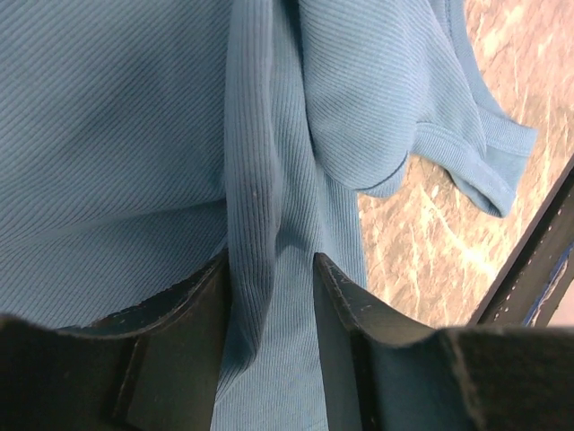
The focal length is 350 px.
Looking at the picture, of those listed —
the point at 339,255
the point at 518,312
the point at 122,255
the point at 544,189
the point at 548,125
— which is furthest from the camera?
the point at 518,312

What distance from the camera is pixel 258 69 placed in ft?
0.381

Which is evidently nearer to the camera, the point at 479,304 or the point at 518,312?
the point at 479,304

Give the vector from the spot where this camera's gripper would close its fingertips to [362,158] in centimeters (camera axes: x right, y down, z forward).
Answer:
(4.0, -4.4, 0.4)

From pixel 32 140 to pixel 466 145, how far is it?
20.6 centimetres

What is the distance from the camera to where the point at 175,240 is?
0.137 m

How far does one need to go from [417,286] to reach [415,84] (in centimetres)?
14.2

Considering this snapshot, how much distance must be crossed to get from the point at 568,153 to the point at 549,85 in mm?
88

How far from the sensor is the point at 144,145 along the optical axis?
0.399ft

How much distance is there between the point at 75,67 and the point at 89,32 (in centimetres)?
1.1

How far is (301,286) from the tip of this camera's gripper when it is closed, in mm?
27

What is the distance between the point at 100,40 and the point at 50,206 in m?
0.054

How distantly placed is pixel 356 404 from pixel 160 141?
0.339ft

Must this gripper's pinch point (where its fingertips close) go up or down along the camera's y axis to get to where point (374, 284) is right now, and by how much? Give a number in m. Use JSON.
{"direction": "down", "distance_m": 0.023}

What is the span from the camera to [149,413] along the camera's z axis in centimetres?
6.7

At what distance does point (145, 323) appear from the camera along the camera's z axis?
0.241 ft

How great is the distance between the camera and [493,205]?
247 mm

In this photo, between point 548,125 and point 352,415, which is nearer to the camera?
point 352,415

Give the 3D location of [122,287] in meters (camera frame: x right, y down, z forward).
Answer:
(-0.060, 0.026, 0.129)

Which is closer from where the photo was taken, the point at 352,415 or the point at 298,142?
the point at 352,415

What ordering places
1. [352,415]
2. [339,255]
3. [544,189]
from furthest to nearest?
[544,189] > [339,255] > [352,415]

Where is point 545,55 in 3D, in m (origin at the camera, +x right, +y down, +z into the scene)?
(0.196, -0.122, 0.261)

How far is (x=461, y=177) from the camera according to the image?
215 millimetres

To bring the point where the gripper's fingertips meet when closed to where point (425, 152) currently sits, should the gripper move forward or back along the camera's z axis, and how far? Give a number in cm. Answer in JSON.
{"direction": "forward", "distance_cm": 4.3}

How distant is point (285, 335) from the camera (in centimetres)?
16.9

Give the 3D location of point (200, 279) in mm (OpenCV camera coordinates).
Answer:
(-26, 19, 107)

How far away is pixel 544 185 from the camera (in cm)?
31.3
